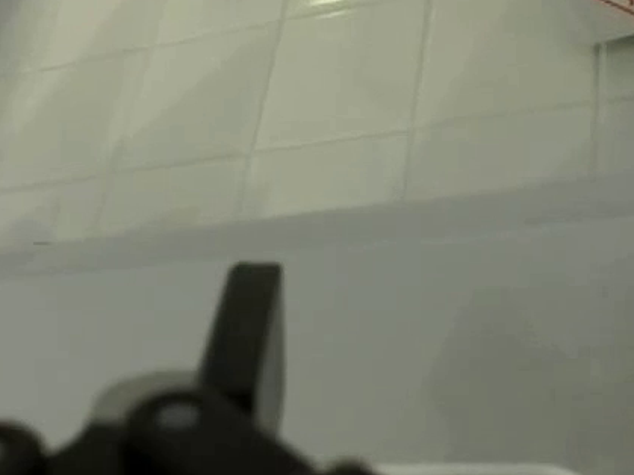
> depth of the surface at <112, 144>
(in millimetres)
About 795 mm.
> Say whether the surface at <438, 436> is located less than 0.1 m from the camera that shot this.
Nope.
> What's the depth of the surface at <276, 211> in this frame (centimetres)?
About 69 cm.
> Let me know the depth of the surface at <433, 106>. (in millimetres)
About 672 mm.
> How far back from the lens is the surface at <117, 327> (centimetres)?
About 24 cm.
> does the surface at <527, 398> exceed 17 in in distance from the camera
Nope.
